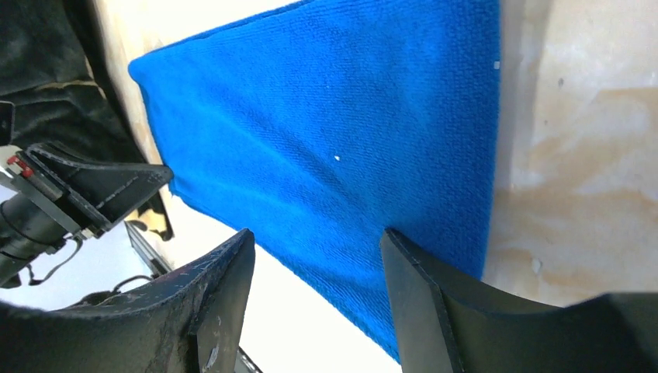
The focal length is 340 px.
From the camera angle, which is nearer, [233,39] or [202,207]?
[233,39]

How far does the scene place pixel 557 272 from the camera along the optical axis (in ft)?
0.352

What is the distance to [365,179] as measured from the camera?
15.3 cm

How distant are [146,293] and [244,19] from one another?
0.160 m

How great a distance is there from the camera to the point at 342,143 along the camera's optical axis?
0.156 meters

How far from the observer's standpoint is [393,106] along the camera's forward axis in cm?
12.9

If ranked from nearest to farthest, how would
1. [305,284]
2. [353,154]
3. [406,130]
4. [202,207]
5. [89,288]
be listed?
[406,130] → [353,154] → [305,284] → [202,207] → [89,288]

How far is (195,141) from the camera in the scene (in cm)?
28.6

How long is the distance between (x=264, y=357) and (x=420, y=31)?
0.343 metres

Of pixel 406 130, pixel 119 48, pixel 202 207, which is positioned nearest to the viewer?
pixel 406 130

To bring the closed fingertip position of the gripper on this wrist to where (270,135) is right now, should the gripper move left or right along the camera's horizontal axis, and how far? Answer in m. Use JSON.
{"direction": "left", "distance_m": 0.031}

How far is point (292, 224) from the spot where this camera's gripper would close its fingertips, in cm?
6.3

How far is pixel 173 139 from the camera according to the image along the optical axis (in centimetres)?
32.8

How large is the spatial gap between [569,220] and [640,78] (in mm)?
42

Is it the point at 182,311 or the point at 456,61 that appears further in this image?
the point at 456,61

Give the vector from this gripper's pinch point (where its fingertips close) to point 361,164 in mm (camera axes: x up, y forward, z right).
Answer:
(31, 3, 18)

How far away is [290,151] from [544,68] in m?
0.125

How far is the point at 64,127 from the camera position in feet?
1.459

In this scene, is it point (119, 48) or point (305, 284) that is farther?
point (119, 48)

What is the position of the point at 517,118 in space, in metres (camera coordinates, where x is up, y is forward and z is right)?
(0.022, 0.103, 0.058)

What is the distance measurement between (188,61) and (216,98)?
4.1 centimetres

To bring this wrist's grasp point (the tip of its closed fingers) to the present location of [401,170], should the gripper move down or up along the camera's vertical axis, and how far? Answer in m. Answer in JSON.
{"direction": "up", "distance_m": 0.028}

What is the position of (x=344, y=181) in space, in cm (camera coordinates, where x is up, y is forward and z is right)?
(0.3, 16.3, 0.7)

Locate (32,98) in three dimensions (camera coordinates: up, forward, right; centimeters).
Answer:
(11.4, 41.9, -37.4)

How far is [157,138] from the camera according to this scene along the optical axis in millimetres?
365

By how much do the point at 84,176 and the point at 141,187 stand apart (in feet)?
0.162

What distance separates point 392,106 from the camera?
0.426 feet
